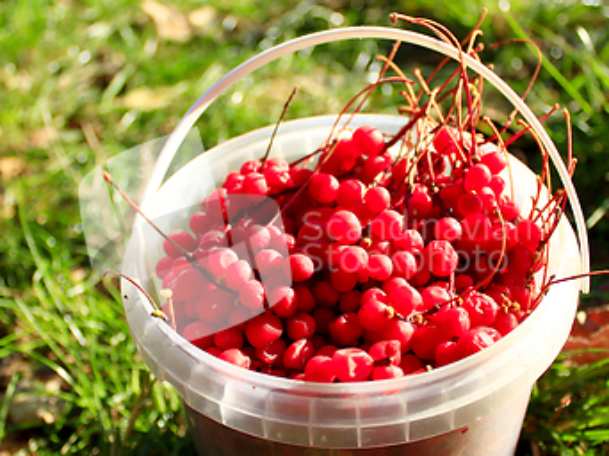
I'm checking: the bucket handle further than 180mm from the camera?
Yes.
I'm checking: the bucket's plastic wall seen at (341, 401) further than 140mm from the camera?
Yes.
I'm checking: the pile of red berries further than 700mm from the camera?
No.
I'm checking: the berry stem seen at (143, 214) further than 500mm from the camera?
No.
